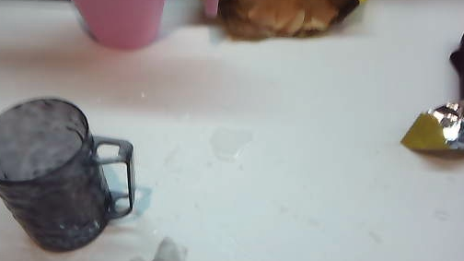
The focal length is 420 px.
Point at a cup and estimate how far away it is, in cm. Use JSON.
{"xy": [37, 156], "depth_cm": 32.9}
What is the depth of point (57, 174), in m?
0.272
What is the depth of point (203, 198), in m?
0.360
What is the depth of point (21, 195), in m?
0.276
